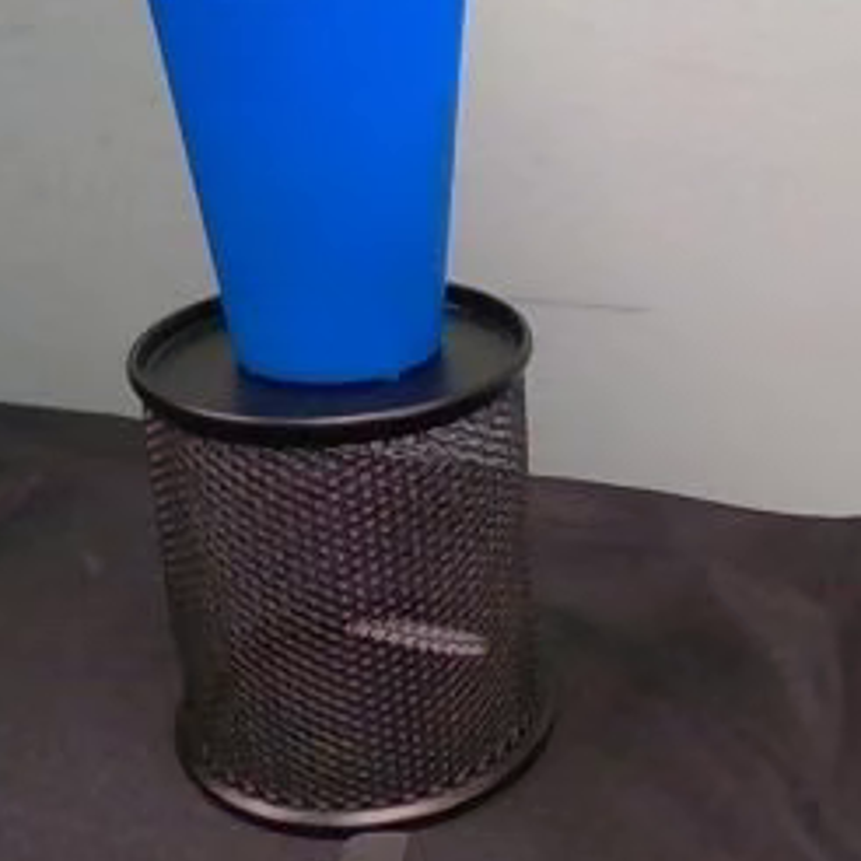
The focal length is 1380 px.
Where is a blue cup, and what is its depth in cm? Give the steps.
Pixel: (309, 50)
Opposite edges: (190, 161), (449, 161)
Apparent span = 449 - 190 = 259 px
Real span: about 4.9 cm
Distance = focal length * real span / apparent span = 1380 * 4.9 / 259 = 26.1 cm
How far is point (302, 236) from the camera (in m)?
0.260
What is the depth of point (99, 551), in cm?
40.3
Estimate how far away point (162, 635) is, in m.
0.363
